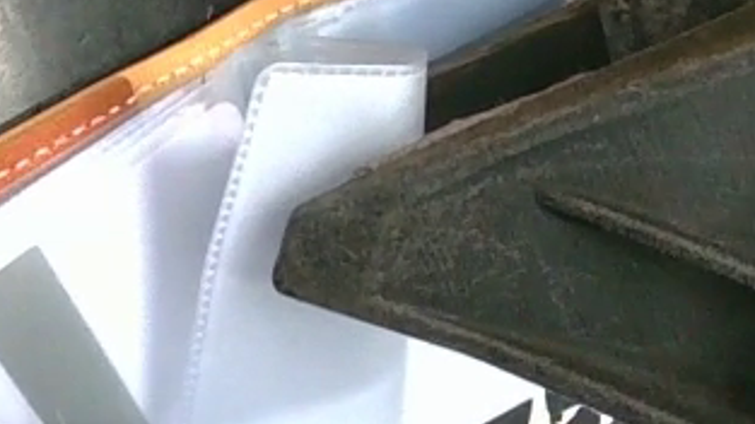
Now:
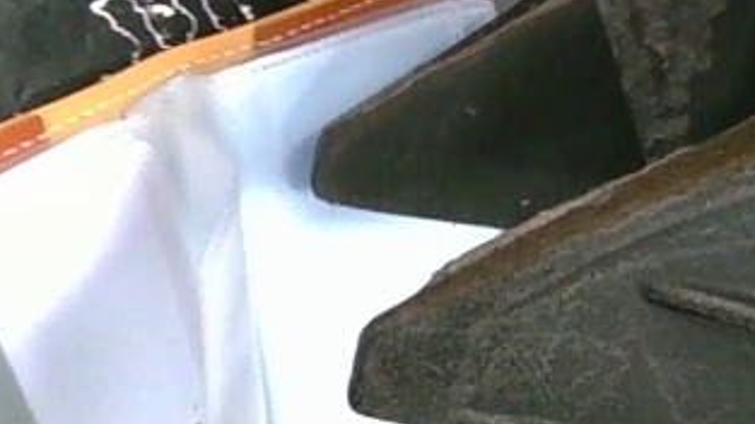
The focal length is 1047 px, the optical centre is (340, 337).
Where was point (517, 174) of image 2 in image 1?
hidden
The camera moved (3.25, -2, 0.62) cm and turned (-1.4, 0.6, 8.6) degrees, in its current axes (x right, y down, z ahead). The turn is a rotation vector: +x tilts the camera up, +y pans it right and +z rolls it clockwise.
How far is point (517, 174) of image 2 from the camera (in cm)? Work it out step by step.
Match in image 1: hidden, so can't triangulate
Depth: about 18.4 cm
